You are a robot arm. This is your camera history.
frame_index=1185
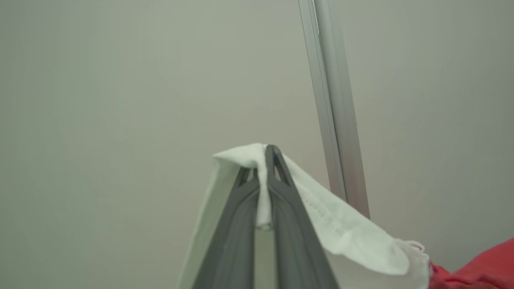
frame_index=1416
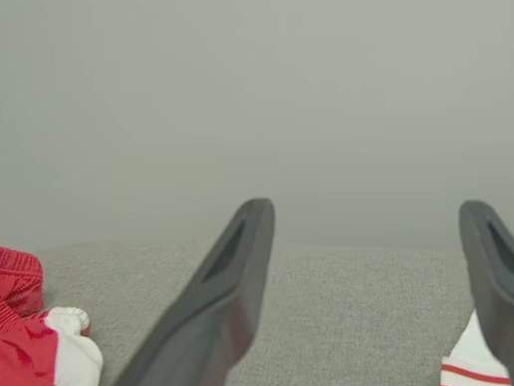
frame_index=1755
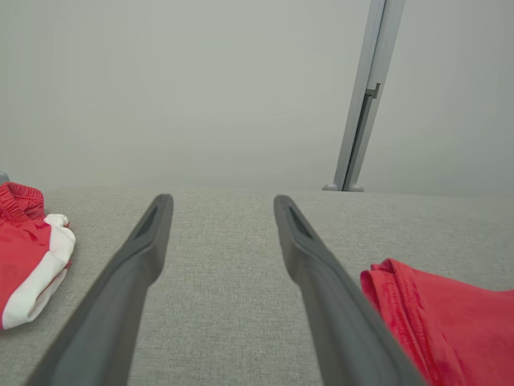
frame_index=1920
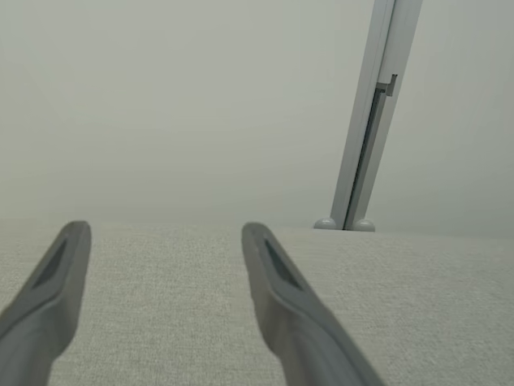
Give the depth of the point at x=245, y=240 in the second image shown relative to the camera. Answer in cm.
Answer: 9.1 cm
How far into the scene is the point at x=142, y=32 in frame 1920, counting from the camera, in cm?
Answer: 61.2 cm
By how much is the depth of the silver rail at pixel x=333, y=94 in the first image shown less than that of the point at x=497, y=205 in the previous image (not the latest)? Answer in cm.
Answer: 6.4 cm
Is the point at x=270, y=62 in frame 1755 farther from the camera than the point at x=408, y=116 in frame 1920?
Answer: nope
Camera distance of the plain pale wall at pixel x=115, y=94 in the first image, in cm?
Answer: 32.3 cm
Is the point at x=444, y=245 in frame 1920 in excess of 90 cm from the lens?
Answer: nope
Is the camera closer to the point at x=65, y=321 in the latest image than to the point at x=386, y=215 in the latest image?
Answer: yep
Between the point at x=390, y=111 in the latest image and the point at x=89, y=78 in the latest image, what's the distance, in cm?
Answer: 50.7 cm
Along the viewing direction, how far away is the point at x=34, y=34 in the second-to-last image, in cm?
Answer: 53.3 cm
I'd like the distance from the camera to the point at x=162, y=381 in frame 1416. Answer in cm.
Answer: 7.0 cm
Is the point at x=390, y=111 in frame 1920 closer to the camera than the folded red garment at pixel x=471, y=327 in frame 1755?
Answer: nope
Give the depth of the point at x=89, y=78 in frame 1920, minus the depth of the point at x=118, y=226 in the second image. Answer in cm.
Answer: -21.5 cm
